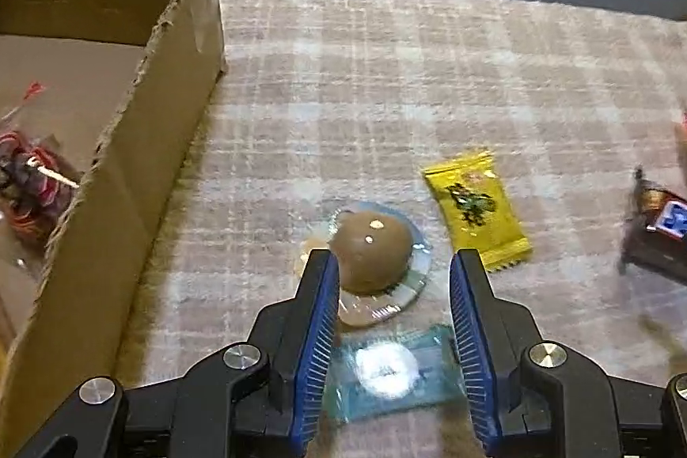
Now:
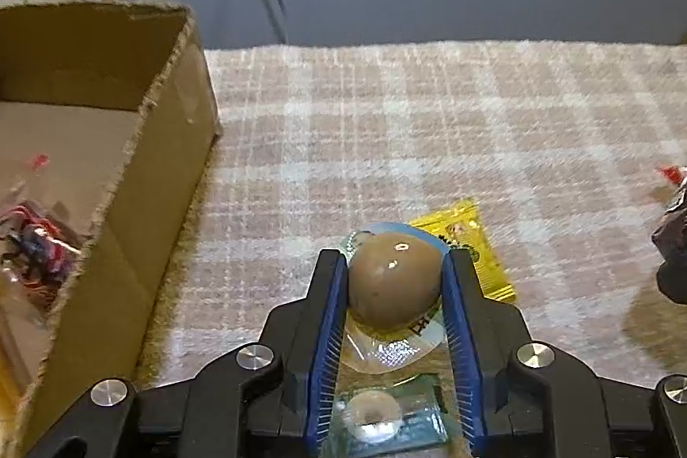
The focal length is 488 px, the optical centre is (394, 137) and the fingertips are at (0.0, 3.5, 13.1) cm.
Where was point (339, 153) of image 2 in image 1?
[350, 95]
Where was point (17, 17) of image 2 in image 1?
out of view
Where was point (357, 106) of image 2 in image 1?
[369, 50]
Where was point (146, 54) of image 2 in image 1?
out of view
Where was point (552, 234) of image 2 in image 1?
[564, 190]
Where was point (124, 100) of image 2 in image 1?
[125, 32]
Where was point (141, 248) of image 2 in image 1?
[143, 178]
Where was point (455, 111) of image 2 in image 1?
[468, 61]
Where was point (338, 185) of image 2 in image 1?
[349, 127]
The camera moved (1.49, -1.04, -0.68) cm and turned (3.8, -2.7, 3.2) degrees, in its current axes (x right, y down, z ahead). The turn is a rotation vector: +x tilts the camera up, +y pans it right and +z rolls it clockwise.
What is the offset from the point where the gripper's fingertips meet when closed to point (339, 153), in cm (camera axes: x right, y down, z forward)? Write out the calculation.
Same point in image 1: (350, 95)
Lens distortion: small
With the camera's turn undone = (350, 95) rotated by (-3.8, 2.7, -3.2) degrees = (372, 129)
Disparity in x = 372 - 339 = 33 px
Pixels from centre = 372 - 394 = -22 px
Depth = (focal length * move right - pixels from centre * move ahead) / disparity = (488 * 1.49 - (-22) * (-0.68)) / 33 = (727.12 - 14.96) / 33 = 712.16 / 33 = 21.6 cm
Right of the camera = (x - centre x) * depth / focal length = (339 - 394) * 21.6 / 488 = -2.4 cm
Down from the camera = (y - centre y) * depth / focal length = (153 - 137) * 21.6 / 488 = 0.7 cm
From the fingertips = (right, down, depth) - fingertips = (-2.4, 0.7, 21.6) - (0.0, 3.5, 13.1) = (-2.4, -2.8, 8.5) cm
Would the fingertips close on that exact spot? no
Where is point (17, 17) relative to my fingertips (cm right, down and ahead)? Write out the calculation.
Same point in image 1: out of view, so can't triangulate
Depth by eye ≈ 18.7 cm
Right of the camera ≈ -19.1 cm
Down from the camera ≈ -6.1 cm
From the fingertips = (right, down, depth) - fingertips = (-19.1, -6.1, 18.7) - (0.0, 3.5, 13.1) = (-19.1, -9.6, 5.6) cm
Would the fingertips close on that exact spot? no
